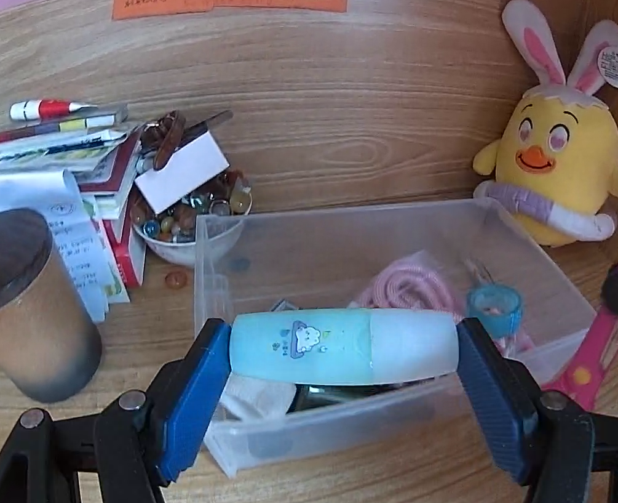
closer to viewer the blue tape roll vs the spot at pixel (220, 340) ... spot at pixel (220, 340)
the yellow plush chick depth estimate (millimetres) ... 304
